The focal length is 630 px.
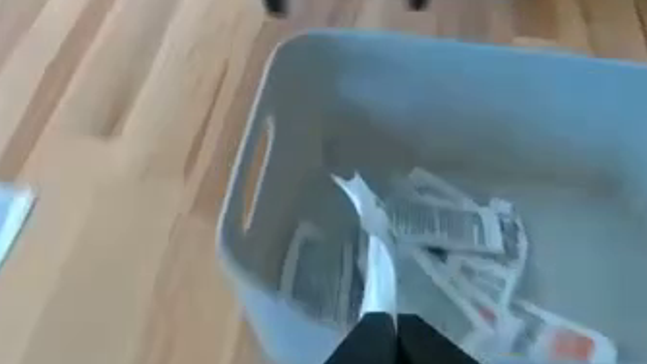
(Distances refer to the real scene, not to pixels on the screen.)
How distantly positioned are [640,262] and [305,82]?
18.6 cm

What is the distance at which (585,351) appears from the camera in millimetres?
263

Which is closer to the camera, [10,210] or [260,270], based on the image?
[260,270]

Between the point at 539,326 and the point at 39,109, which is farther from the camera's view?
the point at 39,109

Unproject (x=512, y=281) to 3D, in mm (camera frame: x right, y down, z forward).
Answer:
(88, 46, 286)

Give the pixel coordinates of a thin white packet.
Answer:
(380, 272)

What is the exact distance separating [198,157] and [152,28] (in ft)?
0.398

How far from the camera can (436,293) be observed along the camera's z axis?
0.908ft

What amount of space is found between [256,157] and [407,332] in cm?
22.0

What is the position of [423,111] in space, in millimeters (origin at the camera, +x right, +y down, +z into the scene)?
(49, -34, 312)

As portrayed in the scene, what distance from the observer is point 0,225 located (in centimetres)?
31.7

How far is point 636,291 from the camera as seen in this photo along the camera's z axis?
29.2 cm

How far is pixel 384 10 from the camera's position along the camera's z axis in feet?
1.439

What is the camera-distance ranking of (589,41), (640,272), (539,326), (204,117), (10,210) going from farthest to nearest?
1. (589,41)
2. (204,117)
3. (10,210)
4. (640,272)
5. (539,326)

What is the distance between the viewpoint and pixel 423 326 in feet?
0.329

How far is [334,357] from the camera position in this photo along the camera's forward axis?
86 mm

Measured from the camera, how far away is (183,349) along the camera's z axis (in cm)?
27.5

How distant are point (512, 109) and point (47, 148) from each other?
24.8cm
